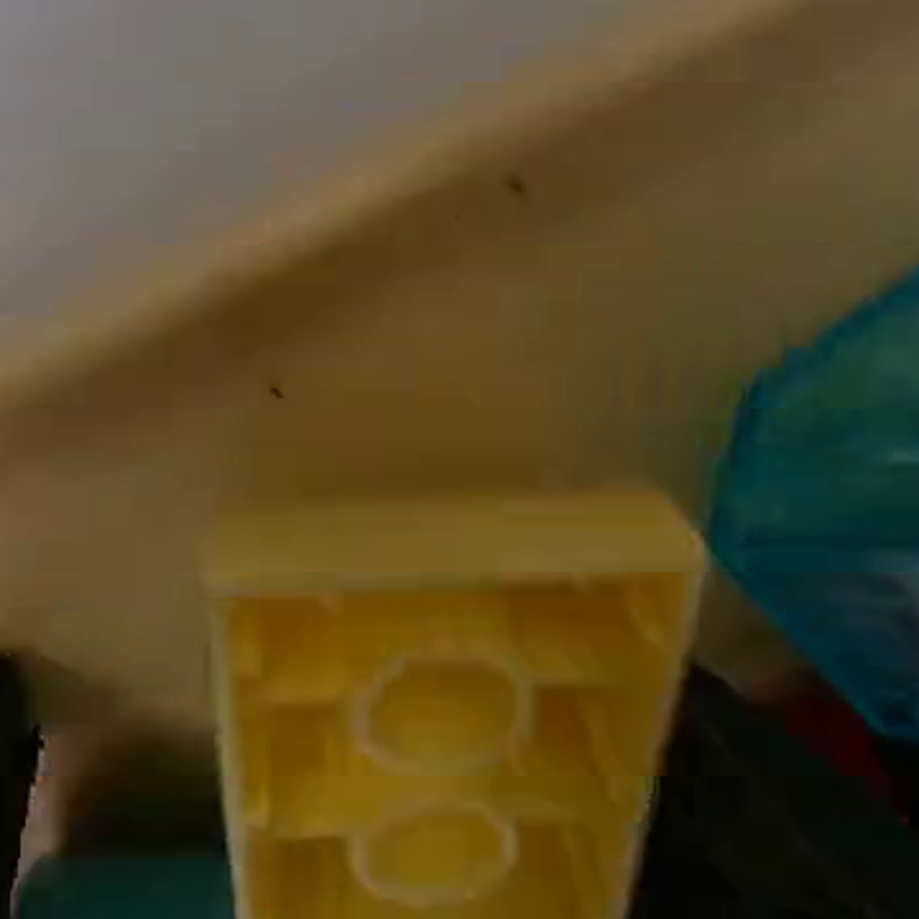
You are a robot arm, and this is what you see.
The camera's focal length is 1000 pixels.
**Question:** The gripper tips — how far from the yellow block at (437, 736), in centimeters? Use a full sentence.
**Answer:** The straight-line distance between the gripper tips and the yellow block at (437, 736) is 2.4 cm.

